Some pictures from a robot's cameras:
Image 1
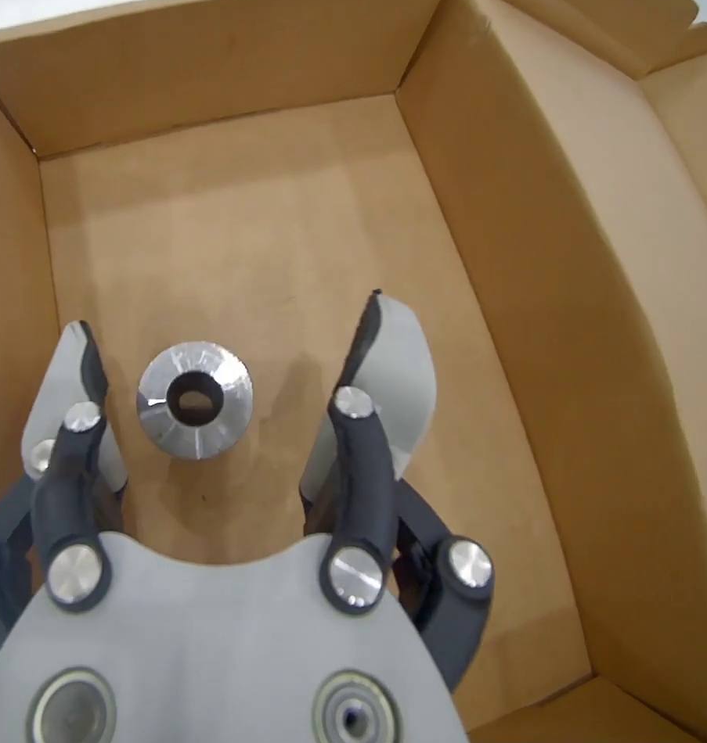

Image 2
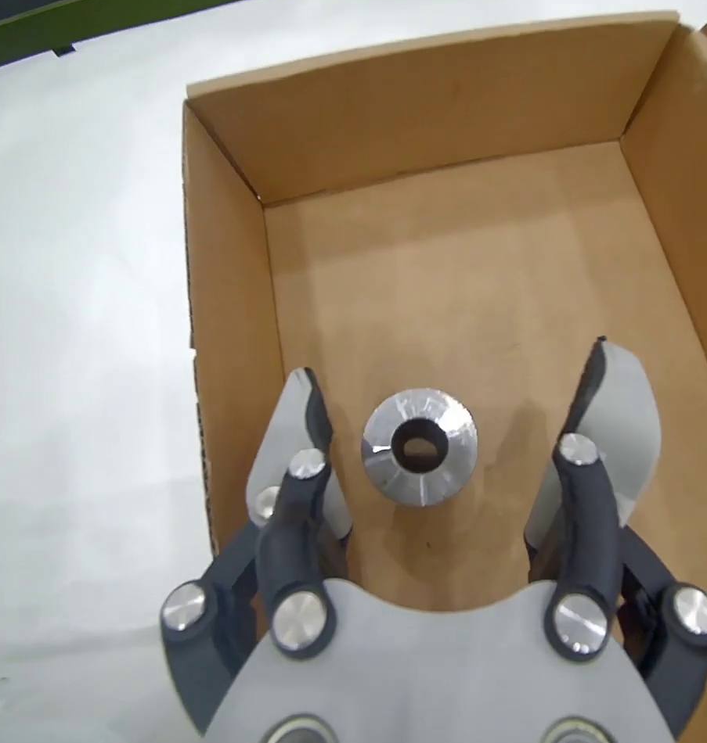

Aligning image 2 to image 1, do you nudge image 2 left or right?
left
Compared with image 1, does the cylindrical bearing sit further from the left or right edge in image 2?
left
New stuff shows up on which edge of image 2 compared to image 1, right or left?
left
